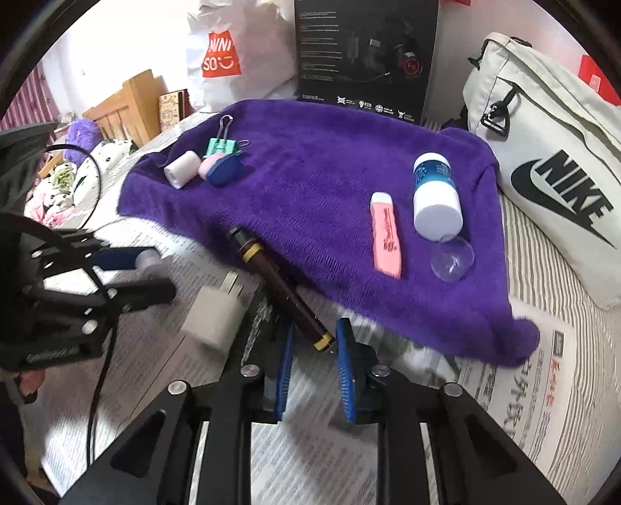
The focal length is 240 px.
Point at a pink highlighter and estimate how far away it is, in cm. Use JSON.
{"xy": [387, 249], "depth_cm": 14.2}
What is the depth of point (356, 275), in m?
0.110
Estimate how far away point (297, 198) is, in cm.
18.8
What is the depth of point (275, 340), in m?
0.097
